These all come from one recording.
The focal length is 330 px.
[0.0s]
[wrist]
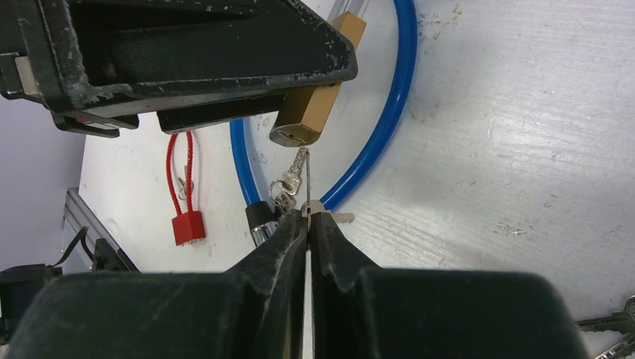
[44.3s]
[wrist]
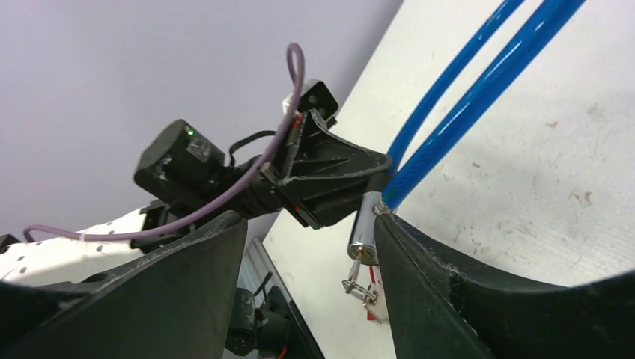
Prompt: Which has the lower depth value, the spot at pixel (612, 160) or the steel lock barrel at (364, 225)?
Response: steel lock barrel at (364, 225)

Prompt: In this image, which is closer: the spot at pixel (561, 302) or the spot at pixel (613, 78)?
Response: spot at pixel (561, 302)

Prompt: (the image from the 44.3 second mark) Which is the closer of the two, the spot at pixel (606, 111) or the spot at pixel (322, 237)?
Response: spot at pixel (606, 111)

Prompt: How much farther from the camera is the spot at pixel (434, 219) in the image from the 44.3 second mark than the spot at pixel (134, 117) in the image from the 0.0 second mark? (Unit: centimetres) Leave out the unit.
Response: 31.0

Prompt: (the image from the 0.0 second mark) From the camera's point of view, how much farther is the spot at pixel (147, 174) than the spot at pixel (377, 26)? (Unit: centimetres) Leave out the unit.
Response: 21.3

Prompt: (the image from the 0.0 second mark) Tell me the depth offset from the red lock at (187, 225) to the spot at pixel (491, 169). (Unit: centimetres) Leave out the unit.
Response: -16.3

